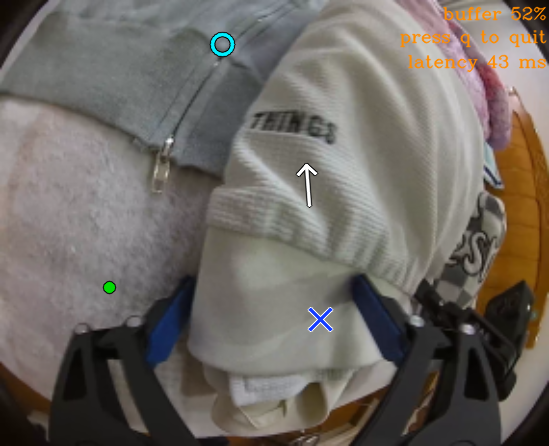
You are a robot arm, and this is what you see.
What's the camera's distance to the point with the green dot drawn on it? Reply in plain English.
The distance between the camera and the point with the green dot drawn on it comes out to 0.083 metres.
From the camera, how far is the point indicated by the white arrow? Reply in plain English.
The z-distance from the camera to the point indicated by the white arrow is 0.078 metres.
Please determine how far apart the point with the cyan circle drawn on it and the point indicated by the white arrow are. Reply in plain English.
The direct distance between the point with the cyan circle drawn on it and the point indicated by the white arrow works out to 0.113 metres.
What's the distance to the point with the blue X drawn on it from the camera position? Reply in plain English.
The point with the blue X drawn on it sits 0.099 metres from the camera.
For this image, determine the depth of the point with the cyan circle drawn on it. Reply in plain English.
The z-distance from the camera to the point with the cyan circle drawn on it is 0.102 metres.
